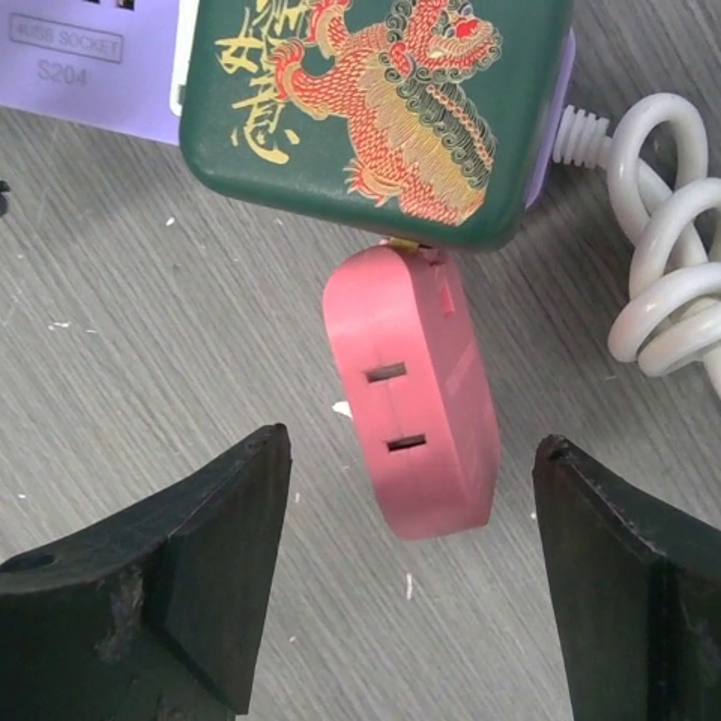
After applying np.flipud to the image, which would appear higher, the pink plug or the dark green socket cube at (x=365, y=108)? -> The pink plug
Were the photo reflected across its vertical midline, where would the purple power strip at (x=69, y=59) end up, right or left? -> Right
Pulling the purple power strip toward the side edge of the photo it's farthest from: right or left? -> Right
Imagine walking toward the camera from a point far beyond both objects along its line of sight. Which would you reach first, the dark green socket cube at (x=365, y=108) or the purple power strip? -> The purple power strip
